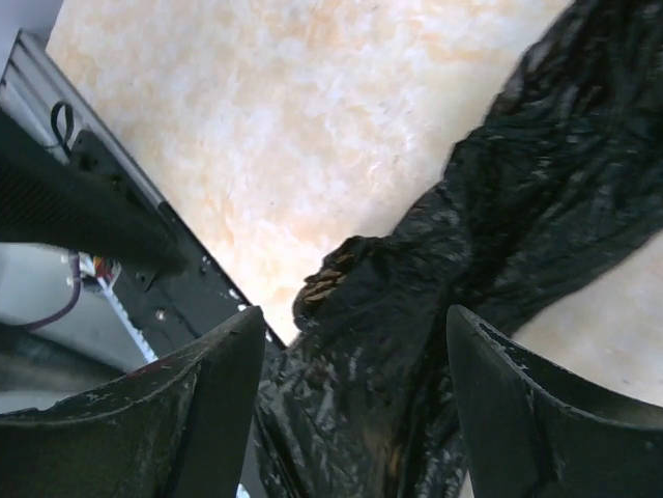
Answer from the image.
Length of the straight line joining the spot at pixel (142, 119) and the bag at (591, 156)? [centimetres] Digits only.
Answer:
42.1
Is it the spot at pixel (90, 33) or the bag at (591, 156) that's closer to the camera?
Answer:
bag at (591, 156)
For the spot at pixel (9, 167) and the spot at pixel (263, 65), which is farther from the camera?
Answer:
spot at pixel (263, 65)
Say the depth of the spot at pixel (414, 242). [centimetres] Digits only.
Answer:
20.4
